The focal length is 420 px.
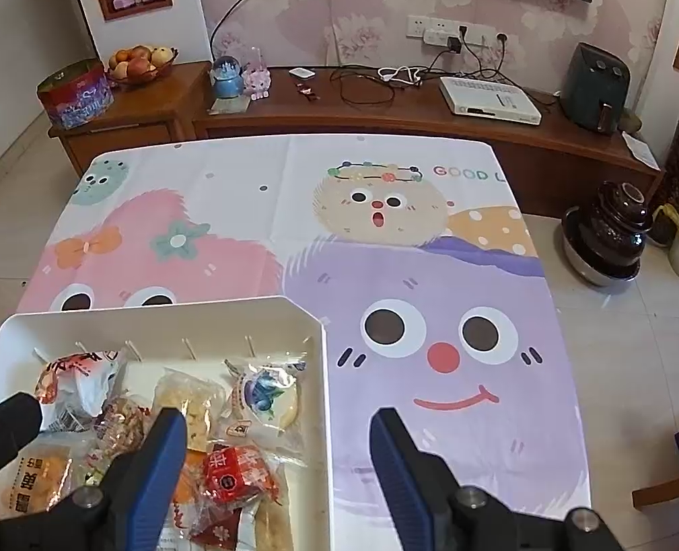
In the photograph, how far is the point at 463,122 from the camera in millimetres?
1240

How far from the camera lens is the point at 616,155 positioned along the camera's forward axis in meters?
1.217

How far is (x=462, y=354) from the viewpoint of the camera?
0.392 m

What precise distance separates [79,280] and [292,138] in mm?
378

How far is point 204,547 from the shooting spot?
250 mm

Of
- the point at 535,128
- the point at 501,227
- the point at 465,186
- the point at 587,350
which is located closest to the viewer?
the point at 501,227

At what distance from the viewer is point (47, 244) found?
0.486 meters

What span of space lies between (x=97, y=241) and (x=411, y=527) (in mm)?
541

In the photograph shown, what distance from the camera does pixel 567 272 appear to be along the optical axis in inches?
53.08

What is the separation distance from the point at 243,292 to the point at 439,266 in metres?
0.221

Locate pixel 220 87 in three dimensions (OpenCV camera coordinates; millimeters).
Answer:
(-395, -670, 1302)

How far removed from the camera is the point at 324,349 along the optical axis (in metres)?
0.295

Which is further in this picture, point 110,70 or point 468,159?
point 110,70

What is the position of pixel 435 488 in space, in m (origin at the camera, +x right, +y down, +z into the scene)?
(0.023, 0.047, 0.083)

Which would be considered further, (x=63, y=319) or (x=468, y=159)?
(x=468, y=159)

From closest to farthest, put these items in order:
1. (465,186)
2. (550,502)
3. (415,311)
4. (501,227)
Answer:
(550,502) → (415,311) → (501,227) → (465,186)

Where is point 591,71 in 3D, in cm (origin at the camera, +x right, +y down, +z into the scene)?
(92.7, -73.3, 113.9)

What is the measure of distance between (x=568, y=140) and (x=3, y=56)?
9.552ft

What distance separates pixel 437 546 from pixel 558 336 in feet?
1.321

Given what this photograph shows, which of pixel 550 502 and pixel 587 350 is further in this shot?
pixel 587 350

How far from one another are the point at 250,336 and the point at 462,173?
0.392m

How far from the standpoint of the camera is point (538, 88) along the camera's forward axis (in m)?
1.459

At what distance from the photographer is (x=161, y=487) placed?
0.278 feet
